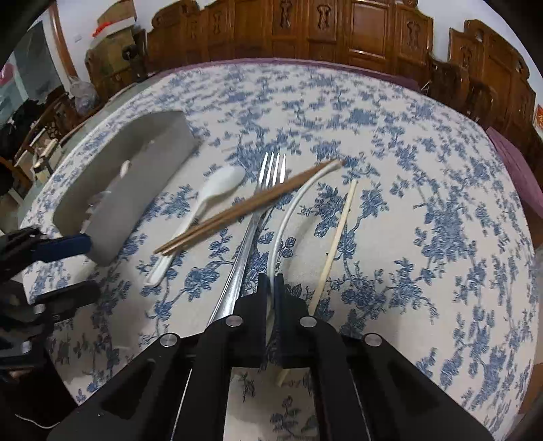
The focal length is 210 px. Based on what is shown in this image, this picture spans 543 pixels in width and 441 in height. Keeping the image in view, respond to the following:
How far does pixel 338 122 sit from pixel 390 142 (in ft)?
0.26

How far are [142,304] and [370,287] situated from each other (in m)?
0.19

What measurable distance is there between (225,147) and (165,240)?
13.9 centimetres

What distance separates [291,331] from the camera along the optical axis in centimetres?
7.7

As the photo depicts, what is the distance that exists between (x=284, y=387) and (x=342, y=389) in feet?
0.30

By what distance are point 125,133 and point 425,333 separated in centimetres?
43.0

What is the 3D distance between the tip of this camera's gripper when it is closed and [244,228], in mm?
68

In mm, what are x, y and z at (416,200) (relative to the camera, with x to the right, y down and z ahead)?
(156, -30, 182)

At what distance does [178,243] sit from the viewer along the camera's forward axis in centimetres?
16.8

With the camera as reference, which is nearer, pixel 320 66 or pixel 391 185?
pixel 391 185

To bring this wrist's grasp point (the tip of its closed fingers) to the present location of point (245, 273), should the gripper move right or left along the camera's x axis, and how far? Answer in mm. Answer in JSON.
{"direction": "left", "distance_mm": 21}

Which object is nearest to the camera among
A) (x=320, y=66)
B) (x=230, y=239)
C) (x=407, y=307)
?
(x=407, y=307)

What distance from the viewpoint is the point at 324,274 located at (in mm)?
150

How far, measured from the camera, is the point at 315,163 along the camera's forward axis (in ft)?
0.71

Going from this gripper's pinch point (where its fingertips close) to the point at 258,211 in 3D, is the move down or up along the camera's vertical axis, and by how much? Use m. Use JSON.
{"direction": "up", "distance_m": 0.053}

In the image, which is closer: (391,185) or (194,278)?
(194,278)

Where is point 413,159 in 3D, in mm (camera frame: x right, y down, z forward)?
(187, -90, 215)

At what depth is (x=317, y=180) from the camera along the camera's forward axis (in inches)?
8.04

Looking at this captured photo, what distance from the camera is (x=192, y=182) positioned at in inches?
8.65

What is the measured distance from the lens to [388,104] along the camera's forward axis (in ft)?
0.99

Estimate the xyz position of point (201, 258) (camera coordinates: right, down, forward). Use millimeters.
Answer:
(-58, 25, 170)

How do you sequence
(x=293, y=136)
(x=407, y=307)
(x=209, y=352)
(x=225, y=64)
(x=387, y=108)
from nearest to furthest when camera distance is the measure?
1. (x=209, y=352)
2. (x=407, y=307)
3. (x=293, y=136)
4. (x=387, y=108)
5. (x=225, y=64)

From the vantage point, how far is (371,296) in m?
0.14

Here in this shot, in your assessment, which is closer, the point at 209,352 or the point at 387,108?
the point at 209,352

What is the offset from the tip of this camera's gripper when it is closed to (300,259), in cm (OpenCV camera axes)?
(2.3, -1.3, 3.3)

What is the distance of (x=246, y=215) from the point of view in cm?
18.9

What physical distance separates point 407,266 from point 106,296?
11.09 inches
